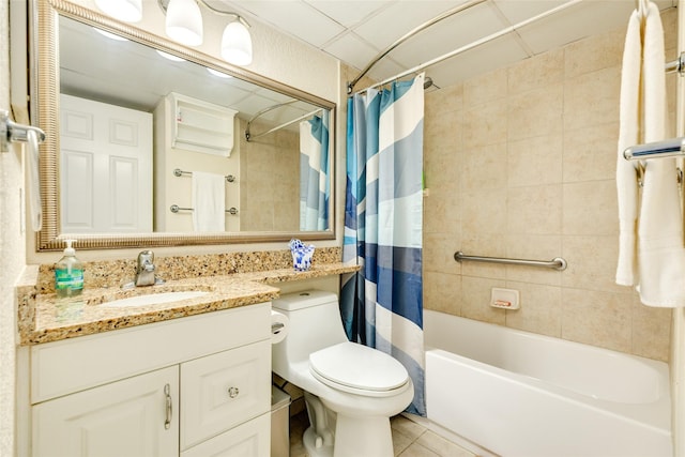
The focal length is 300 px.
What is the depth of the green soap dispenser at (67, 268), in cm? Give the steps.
Opposite edges: (69, 239), (69, 297)
True size ≈ 19.0 cm
Apparent size = 297 − 239 = 58 px
Depth = focal length × true size ÷ apparent size = 300 × 19.0 ÷ 58 = 98.3 cm
